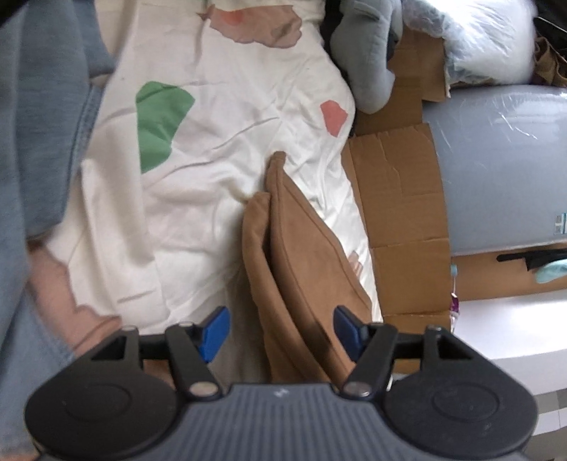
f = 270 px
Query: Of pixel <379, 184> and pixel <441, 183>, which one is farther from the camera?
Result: pixel <379, 184>
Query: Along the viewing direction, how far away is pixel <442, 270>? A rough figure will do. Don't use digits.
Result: fifty-nine centimetres
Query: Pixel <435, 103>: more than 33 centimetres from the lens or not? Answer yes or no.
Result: yes
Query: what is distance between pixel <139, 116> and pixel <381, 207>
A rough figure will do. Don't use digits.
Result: sixty-one centimetres
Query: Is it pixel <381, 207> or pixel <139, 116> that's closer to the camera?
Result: pixel <139, 116>
